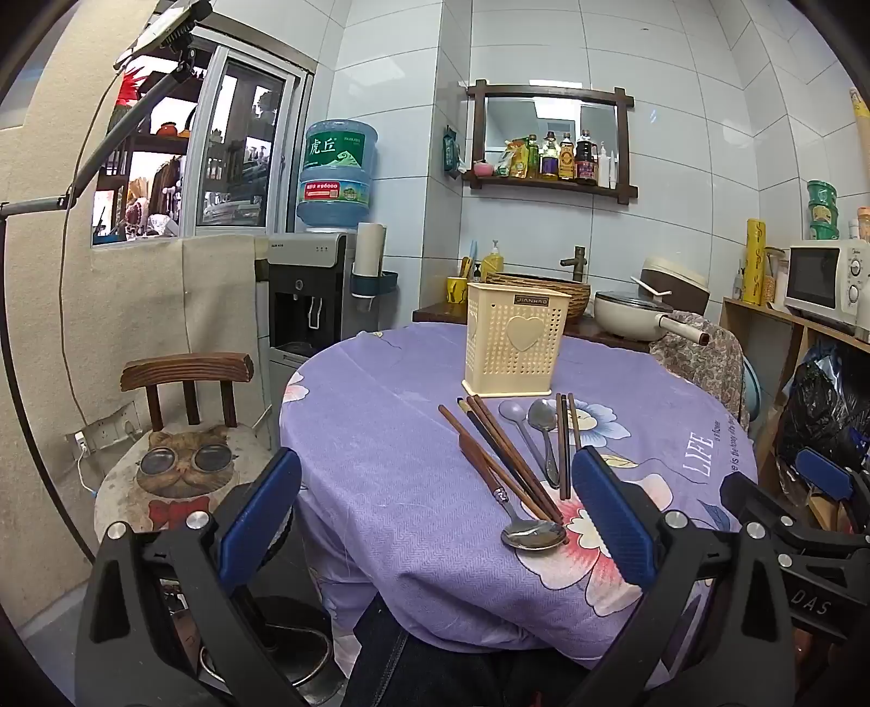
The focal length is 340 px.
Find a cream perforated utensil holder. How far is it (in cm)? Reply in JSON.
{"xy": [515, 344], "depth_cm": 45.7}
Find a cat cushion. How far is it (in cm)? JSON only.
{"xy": [185, 463], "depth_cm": 38.2}
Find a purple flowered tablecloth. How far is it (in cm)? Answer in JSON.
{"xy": [392, 468], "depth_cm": 29.8}
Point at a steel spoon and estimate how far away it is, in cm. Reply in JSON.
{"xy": [544, 430], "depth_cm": 37.9}
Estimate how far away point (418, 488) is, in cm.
27.3
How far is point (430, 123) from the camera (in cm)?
100.9
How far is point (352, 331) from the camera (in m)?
1.105
